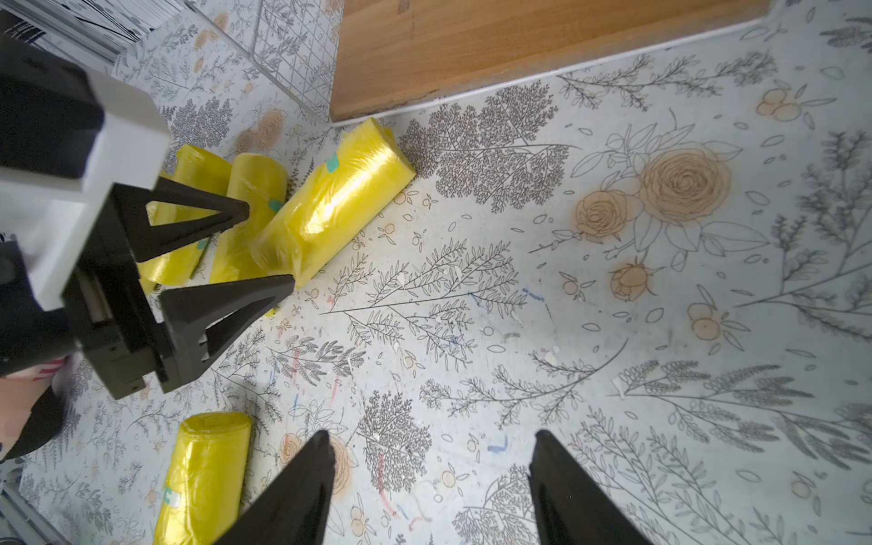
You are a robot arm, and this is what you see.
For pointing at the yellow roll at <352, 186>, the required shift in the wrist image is up.
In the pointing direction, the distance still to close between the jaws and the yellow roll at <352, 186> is 15 centimeters.
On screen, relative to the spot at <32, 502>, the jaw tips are higher.
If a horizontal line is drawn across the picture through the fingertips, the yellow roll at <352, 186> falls above it.
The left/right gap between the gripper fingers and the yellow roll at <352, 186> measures 6 centimeters to the left.
